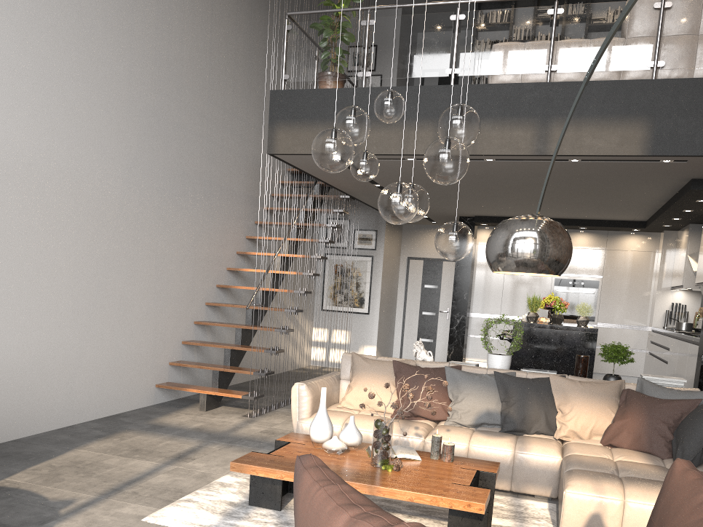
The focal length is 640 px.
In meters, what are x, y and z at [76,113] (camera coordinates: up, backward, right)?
(1.25, -5.68, -2.33)

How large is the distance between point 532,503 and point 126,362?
4.15 metres

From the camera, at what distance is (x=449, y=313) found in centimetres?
1163

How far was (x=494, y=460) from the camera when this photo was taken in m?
4.39

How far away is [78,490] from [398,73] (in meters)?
4.49

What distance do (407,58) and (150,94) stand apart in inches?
101

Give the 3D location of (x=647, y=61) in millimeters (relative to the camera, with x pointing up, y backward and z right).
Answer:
(1631, -5575, 2431)

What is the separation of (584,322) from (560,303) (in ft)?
1.11

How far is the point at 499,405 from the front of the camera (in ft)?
16.1

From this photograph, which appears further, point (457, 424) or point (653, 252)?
point (653, 252)

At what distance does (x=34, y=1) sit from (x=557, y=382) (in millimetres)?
4987

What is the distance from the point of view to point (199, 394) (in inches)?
298

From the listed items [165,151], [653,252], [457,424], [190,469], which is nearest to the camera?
[190,469]

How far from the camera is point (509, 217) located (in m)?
9.95

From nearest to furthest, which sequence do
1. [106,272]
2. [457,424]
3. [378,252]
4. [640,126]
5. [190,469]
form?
1. [190,469]
2. [457,424]
3. [640,126]
4. [106,272]
5. [378,252]

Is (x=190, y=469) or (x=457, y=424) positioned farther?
(x=457, y=424)

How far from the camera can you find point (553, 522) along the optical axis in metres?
3.85

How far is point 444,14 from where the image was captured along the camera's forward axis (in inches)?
241

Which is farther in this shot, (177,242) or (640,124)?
(177,242)

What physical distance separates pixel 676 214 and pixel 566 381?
156 inches

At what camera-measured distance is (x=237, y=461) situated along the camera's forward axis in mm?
3542

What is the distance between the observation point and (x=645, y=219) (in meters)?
9.17

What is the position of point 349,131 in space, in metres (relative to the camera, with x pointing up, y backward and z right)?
(0.74, -3.81, -0.01)
